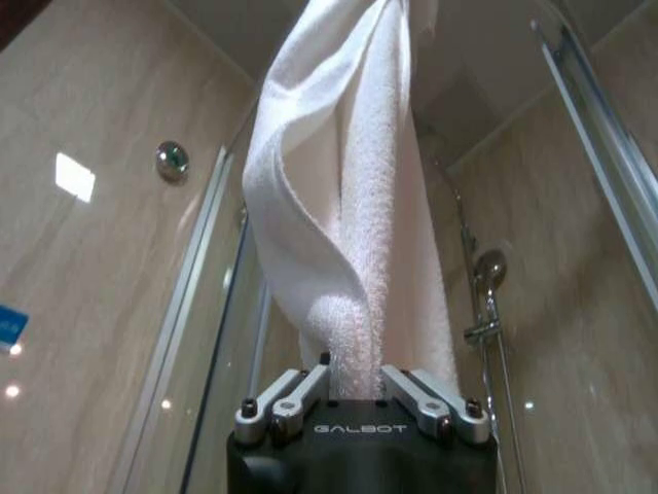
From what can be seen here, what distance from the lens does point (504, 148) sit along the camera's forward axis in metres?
1.270

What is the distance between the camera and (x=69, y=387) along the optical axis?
2.246ft

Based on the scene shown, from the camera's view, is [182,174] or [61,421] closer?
[61,421]

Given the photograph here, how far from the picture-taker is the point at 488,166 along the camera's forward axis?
129.7 centimetres

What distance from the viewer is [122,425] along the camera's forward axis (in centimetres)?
72.1

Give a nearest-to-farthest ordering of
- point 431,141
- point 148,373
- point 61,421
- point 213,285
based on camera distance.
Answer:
point 61,421
point 148,373
point 213,285
point 431,141

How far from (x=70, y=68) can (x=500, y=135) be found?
141.7cm

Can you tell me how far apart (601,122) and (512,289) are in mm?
541

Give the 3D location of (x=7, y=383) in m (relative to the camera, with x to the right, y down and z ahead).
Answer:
(-0.616, 0.187, 0.631)

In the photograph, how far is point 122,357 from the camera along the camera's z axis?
0.762 metres

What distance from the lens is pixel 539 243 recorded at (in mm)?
1052

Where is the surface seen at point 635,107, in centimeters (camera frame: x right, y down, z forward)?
(88.4, -31.5, 97.6)

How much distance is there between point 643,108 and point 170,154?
53.75 inches

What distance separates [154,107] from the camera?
101.2 cm

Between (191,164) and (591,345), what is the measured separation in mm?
1181

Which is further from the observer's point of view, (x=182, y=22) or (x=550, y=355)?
(x=182, y=22)

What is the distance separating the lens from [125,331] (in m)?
0.781

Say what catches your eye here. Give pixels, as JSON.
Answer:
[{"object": "white towel", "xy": [344, 226]}]
